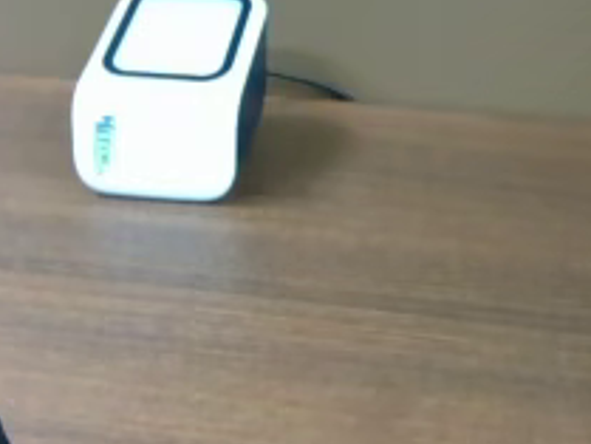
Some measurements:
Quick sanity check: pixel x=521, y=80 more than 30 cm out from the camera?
yes
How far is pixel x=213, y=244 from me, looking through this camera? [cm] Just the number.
48.6
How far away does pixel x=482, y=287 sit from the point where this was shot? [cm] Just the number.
44.5
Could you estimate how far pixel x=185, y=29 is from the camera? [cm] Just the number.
54.1
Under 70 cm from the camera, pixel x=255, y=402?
yes
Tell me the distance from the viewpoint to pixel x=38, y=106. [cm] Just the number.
64.1
